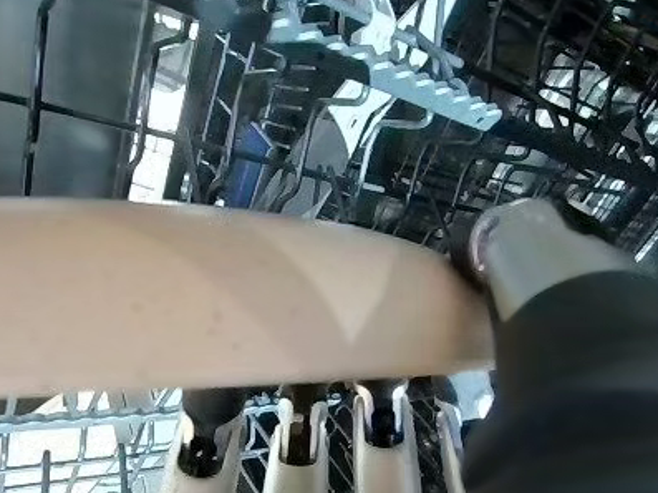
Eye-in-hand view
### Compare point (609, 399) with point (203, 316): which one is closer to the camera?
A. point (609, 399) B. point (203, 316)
A.

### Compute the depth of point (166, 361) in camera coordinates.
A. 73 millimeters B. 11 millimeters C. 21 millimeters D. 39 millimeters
A.

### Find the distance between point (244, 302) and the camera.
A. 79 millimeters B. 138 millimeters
A.

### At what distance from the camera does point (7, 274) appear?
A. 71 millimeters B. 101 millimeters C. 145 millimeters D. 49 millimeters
A.

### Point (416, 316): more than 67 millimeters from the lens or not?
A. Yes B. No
A.

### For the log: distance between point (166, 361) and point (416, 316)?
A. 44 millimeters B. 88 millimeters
A.

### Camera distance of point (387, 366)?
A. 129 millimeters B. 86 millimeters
B.

